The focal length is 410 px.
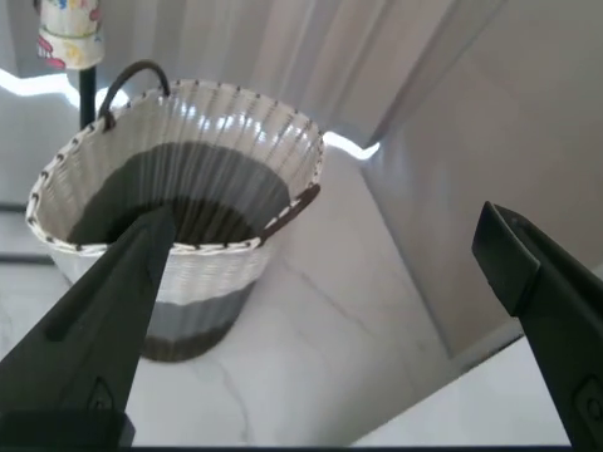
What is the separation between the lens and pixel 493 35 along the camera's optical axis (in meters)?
1.174

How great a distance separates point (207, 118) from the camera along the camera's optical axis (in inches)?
32.08

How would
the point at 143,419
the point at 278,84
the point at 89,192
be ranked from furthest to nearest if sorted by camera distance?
the point at 278,84 > the point at 143,419 > the point at 89,192

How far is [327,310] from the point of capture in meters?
1.107

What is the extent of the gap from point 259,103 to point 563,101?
73.2cm

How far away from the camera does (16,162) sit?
3.414 ft

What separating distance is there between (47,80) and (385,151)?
3.777ft

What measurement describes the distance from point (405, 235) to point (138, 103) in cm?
96.4

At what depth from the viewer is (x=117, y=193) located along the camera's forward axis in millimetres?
762

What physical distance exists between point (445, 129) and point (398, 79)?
0.293 metres

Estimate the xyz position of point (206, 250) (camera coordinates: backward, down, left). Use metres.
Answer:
(-0.523, 0.031, 0.123)

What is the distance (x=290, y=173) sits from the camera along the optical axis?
0.902 meters

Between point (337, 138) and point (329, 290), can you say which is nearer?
point (329, 290)

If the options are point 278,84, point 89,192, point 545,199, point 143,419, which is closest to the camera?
point 89,192

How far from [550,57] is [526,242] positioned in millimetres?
1093

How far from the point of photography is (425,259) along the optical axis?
1276 mm

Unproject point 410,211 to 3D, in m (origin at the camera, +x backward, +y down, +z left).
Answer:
(-1.368, -0.049, -0.359)

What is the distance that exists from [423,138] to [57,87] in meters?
1.179

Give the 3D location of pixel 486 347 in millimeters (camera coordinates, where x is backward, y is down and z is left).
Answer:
(-1061, 314, -478)

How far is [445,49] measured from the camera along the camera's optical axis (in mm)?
1314

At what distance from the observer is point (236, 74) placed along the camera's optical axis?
1339 mm

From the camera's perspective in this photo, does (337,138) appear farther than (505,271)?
Yes

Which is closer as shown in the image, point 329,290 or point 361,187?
point 329,290
